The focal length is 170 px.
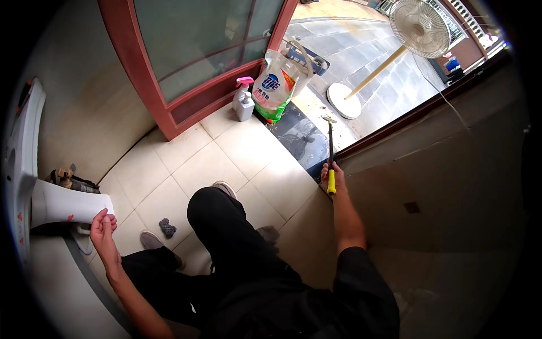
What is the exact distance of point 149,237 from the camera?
2.154ft

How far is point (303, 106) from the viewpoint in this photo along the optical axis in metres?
1.130

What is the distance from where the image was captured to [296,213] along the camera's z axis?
36.05 inches

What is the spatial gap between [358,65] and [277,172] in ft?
5.557

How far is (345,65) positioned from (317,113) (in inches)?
34.87

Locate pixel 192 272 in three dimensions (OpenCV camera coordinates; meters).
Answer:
(-0.387, 0.516, 0.692)

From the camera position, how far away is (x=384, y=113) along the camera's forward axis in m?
1.470

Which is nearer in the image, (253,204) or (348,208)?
(348,208)

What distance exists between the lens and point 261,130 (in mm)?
1002

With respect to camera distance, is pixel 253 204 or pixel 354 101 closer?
pixel 253 204

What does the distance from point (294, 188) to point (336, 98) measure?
809 millimetres

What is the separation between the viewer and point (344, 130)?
1168 mm

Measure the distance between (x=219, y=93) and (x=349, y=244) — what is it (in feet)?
2.763

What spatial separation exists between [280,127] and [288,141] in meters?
0.105

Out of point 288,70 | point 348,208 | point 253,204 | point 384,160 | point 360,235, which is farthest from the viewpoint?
point 253,204

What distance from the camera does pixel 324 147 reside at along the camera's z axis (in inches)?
41.76

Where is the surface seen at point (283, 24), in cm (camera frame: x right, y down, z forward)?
(6.0, -66.0, 58.5)

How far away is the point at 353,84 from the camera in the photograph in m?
1.379

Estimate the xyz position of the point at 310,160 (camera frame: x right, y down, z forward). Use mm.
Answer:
(247, -52, 1041)

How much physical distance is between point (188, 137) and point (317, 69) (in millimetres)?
844

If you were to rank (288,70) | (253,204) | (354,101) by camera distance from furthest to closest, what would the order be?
(354,101) > (253,204) > (288,70)

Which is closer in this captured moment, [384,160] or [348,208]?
[348,208]

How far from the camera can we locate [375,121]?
1387mm
